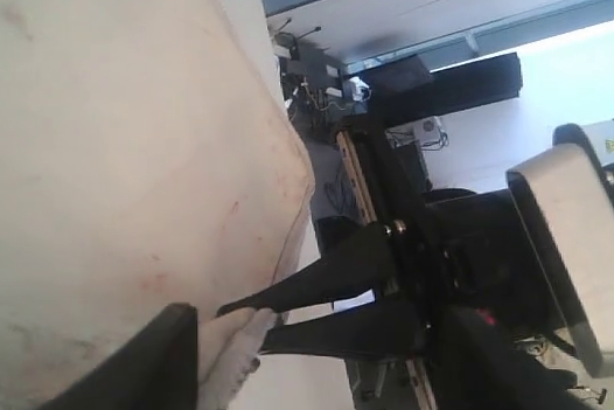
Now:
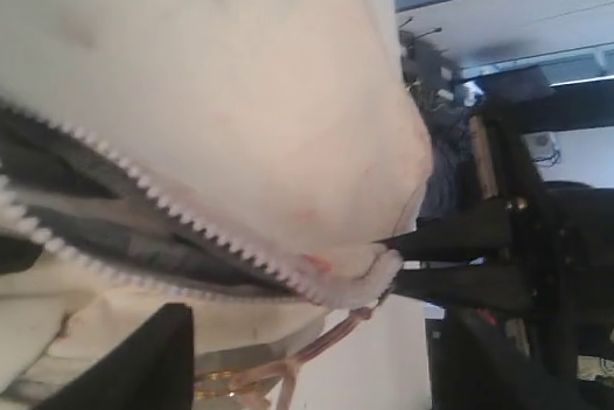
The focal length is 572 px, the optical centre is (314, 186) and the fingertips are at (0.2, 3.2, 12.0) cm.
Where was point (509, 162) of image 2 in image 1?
[384, 178]
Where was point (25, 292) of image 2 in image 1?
out of view
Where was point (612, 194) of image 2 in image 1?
[492, 202]
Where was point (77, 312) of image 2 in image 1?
out of view
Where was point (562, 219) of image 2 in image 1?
[444, 237]
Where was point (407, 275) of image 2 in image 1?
[282, 335]
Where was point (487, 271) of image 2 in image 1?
[376, 310]
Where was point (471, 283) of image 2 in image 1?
[359, 328]
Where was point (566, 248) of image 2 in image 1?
[452, 270]
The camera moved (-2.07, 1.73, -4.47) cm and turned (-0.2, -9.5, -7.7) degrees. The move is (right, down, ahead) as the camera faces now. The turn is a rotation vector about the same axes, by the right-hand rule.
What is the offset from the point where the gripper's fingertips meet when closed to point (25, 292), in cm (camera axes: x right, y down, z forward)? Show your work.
Same point in image 1: out of view, so can't triangulate
Depth ≈ 19.8 cm
Right of the camera = (x − centre x) × depth / focal length = (25 − 314) × 19.8 / 572 = -10.0 cm
Down from the camera = (y − centre y) × depth / focal length = (292 − 186) × 19.8 / 572 = 3.7 cm
From the fingertips = (right, down, depth) − fingertips = (-10.0, 3.7, 19.8) − (0.2, 3.2, 12.0) = (-10.2, 0.5, 7.8) cm
Would closing now pinch that exact spot? no
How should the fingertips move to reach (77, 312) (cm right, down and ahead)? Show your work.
Same point in image 1: out of view, so can't triangulate
Depth ≈ 20.5 cm
Right of the camera = (x − centre x) × depth / focal length = (77 − 314) × 20.5 / 572 = -8.5 cm
Down from the camera = (y − centre y) × depth / focal length = (312 − 186) × 20.5 / 572 = 4.5 cm
From the fingertips = (right, down, depth) − fingertips = (-8.5, 4.5, 20.5) − (0.2, 3.2, 12.0) = (-8.7, 1.3, 8.5) cm
Would closing now pinch that exact spot? no
